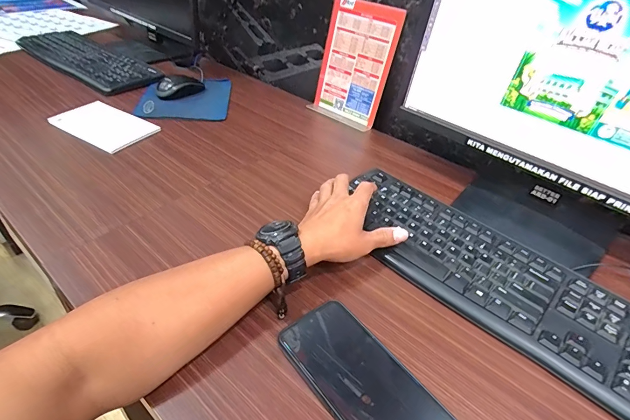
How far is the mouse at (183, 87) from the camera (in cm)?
75.0
